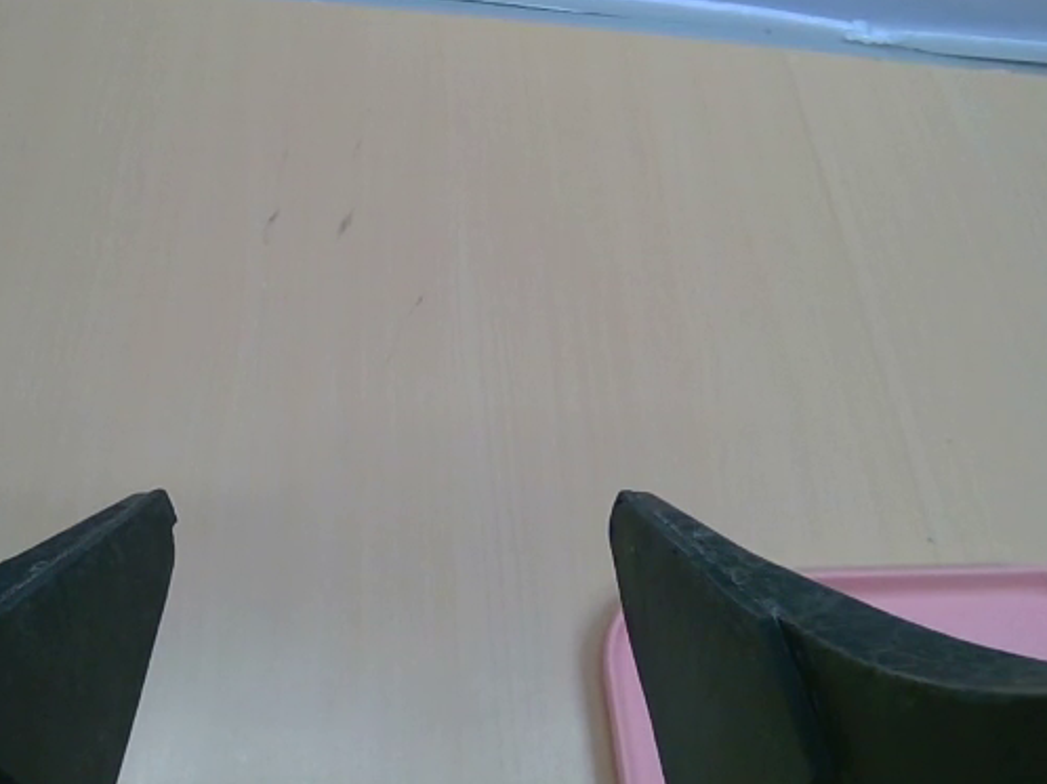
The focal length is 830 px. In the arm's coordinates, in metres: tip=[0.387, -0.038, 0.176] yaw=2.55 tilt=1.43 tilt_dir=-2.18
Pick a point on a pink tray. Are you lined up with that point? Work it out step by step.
Pink tray: pixel (1022, 610)
Where the gripper would land, going straight down: (362, 697)
Gap right in the picture ≈ 0.261 m
Gap up in the picture ≈ 0.035 m
Picture right, in the arm's axes = (cos(yaw), sin(yaw)) = (cos(2.55), sin(2.55)) = (-0.830, 0.558)
Picture up, in the arm's axes = (-sin(yaw), cos(yaw)) = (-0.558, -0.830)
Move = gap right * picture right + gap up * picture up = 0.261 * (-0.830, 0.558) + 0.035 * (-0.558, -0.830) = (-0.236, 0.117) m
Target = tip + move = (0.387, -0.038) + (-0.236, 0.117) = (0.151, 0.079) m
Length of the move = sqrt((-0.236)^2 + 0.117^2) = 0.263 m
Lined up (within 0.02 m)? 0.263 >= 0.02, so no
